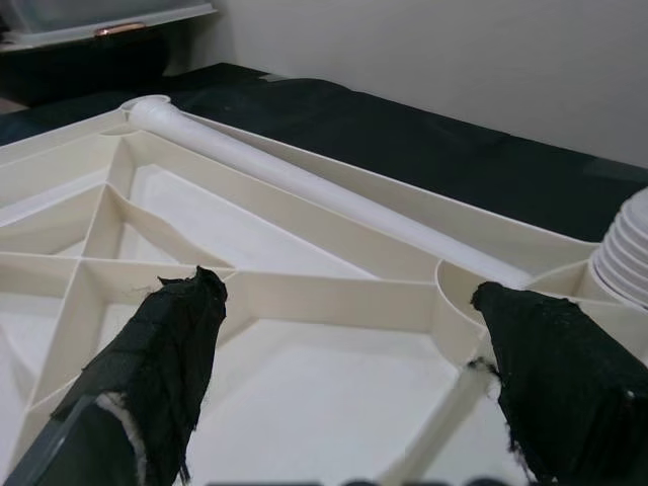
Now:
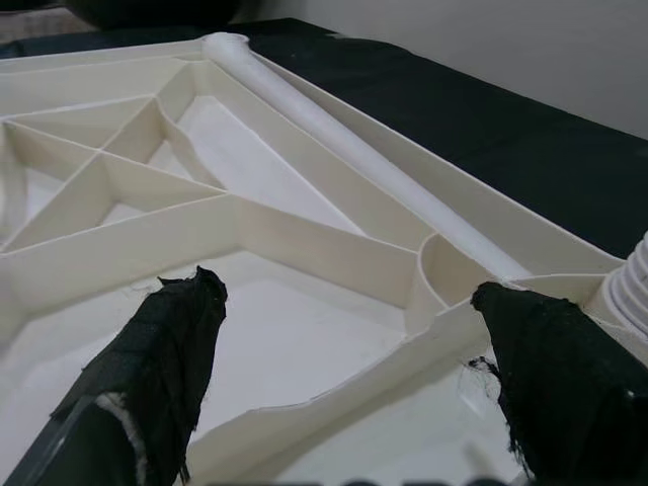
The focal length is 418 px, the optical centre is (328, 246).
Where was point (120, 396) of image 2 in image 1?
on the gripper
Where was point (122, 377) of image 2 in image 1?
on the gripper
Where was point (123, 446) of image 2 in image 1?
on the gripper
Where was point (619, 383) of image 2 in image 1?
on the gripper
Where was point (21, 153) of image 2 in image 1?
out of view
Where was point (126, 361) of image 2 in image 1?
on the gripper
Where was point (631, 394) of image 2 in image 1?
on the gripper
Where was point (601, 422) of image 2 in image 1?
on the gripper
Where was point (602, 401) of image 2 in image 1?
on the gripper
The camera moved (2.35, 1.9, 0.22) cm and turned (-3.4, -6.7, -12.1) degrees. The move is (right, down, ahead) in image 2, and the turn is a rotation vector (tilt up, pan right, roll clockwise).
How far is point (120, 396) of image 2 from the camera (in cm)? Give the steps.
In image 1: it moves with the camera, so can't triangulate
Depth ≈ 5.9 cm
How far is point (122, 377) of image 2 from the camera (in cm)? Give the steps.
In image 1: it moves with the camera, so can't triangulate
Depth ≈ 6.0 cm
